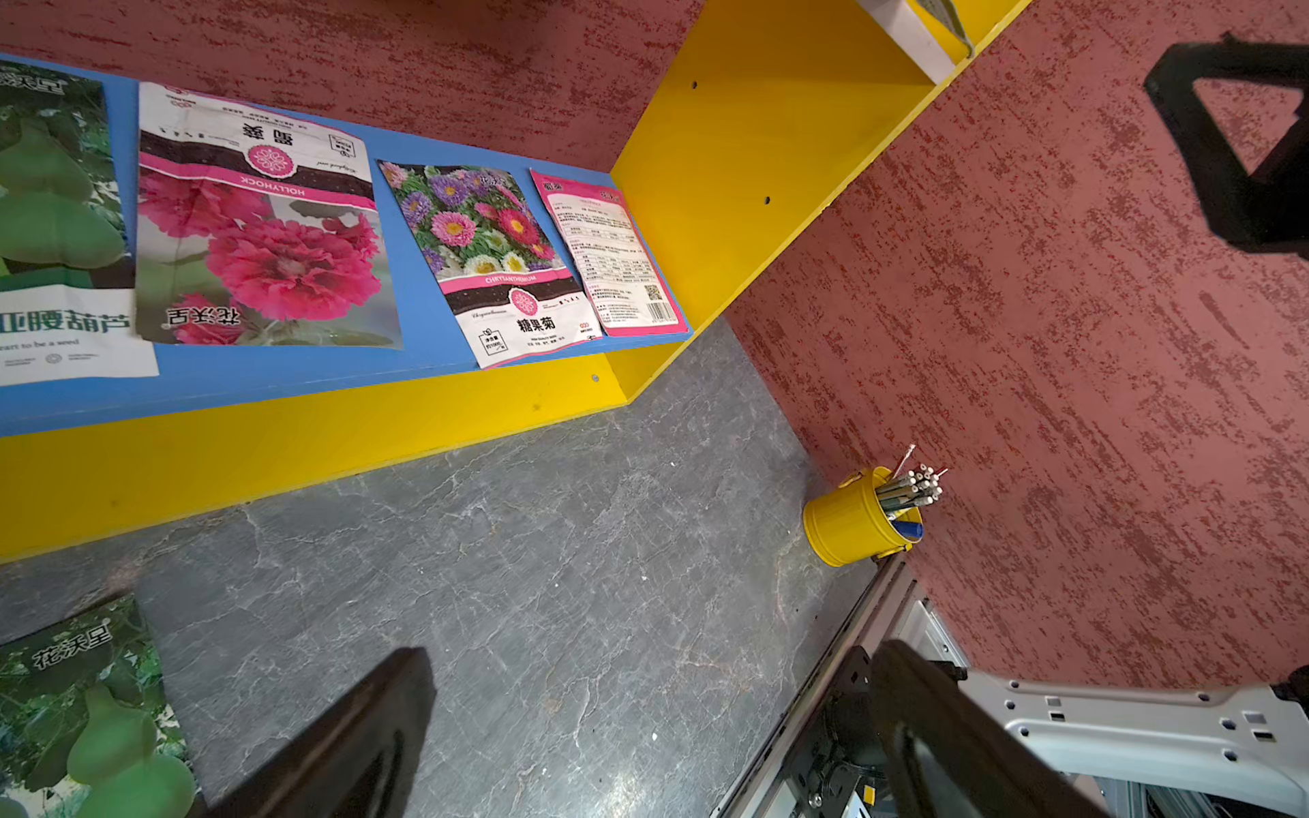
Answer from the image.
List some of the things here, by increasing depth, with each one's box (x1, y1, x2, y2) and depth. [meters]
seed packet: [136, 82, 402, 348]; 0.262 m
seed packet: [379, 162, 602, 369]; 0.344 m
yellow and blue shelf: [0, 0, 1027, 562]; 0.370 m
seed packet: [532, 171, 689, 336]; 0.426 m
yellow metal bucket: [803, 466, 922, 566]; 0.590 m

